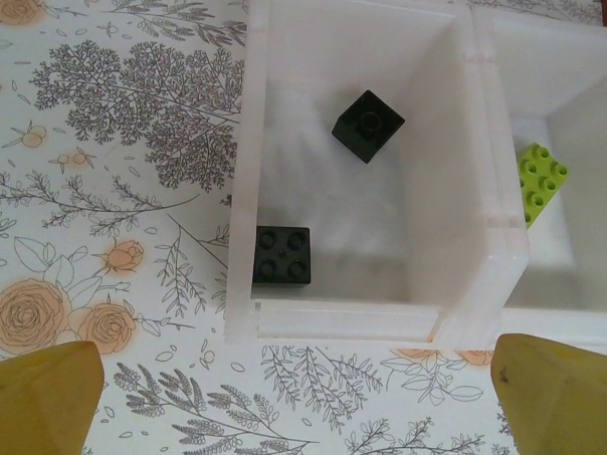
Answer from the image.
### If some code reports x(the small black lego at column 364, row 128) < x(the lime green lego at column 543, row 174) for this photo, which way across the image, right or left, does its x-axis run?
Right.

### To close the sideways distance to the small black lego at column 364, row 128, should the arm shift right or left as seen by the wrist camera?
Right.

